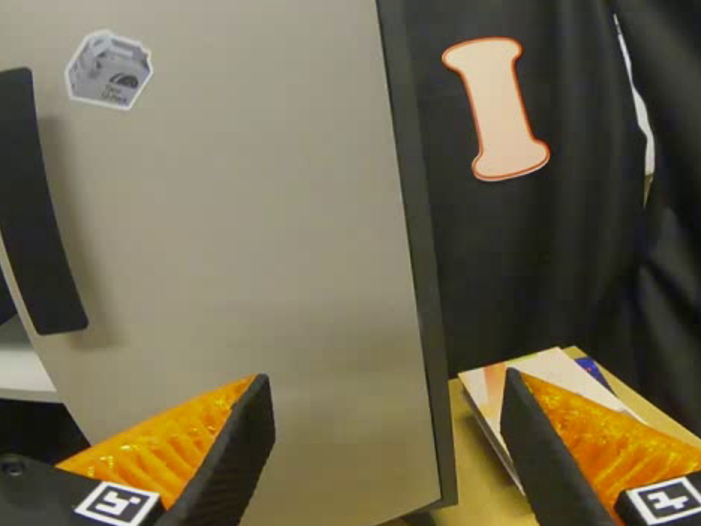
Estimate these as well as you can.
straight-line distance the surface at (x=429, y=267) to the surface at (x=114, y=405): 25 centimetres.
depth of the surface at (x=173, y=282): 29 centimetres.
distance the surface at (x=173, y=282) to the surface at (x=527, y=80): 84 centimetres.
